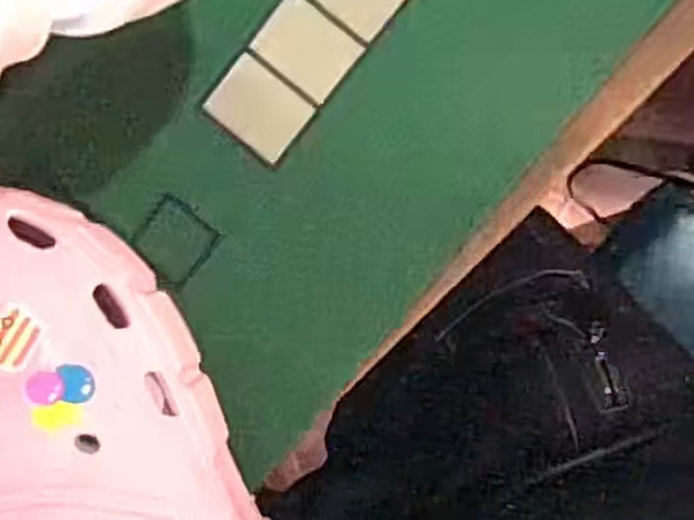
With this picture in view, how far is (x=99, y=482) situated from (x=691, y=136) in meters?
0.905

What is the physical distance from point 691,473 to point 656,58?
0.198m

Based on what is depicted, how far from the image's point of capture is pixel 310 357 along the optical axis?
1.166 feet

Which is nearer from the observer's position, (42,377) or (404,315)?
(42,377)

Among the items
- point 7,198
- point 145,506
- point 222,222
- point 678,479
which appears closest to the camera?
point 145,506

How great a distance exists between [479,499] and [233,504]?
0.537ft

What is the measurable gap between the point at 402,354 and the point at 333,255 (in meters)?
0.122

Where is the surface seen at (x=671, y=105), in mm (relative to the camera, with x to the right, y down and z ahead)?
(358, -166, 995)

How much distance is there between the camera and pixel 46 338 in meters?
0.276

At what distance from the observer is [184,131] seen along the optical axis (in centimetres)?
35.7

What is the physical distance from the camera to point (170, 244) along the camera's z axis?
0.354m

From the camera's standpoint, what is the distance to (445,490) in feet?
1.374

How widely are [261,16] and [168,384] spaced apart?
15.9cm

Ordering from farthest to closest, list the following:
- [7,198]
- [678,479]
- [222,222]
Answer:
[678,479] → [222,222] → [7,198]

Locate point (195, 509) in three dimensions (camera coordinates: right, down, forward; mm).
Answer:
(-54, 89, 280)

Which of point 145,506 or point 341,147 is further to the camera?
point 341,147

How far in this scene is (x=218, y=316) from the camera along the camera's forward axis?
0.352 metres

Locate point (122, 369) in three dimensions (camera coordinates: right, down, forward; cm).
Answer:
(-8.2, 4.0, 28.8)

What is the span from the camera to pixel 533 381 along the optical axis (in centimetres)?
44.9

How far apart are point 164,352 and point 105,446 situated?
4.9cm

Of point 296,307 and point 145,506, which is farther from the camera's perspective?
point 296,307

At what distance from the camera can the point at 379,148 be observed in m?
0.357

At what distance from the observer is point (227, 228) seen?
13.93 inches
